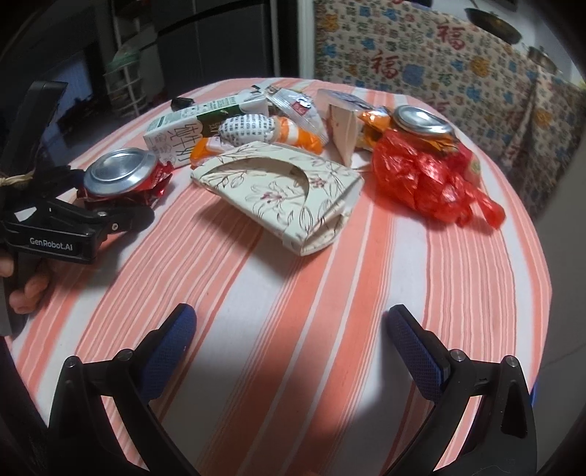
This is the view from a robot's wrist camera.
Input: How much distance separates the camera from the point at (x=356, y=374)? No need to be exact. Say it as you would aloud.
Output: Ninety-four millimetres
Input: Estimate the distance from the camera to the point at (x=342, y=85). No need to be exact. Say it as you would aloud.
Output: Three hundred seventy-five millimetres
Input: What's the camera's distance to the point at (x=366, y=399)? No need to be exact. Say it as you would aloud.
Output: Eighty-six millimetres
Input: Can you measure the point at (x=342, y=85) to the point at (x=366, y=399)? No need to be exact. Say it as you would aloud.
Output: Four hundred ninety-five millimetres
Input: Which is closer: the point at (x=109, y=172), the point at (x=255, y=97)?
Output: The point at (x=109, y=172)
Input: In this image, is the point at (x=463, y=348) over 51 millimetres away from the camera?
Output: Yes
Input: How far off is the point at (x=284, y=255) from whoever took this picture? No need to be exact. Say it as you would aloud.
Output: One hundred thirty-nine millimetres
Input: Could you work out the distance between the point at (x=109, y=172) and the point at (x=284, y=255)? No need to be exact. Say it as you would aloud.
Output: One hundred fifty-one millimetres
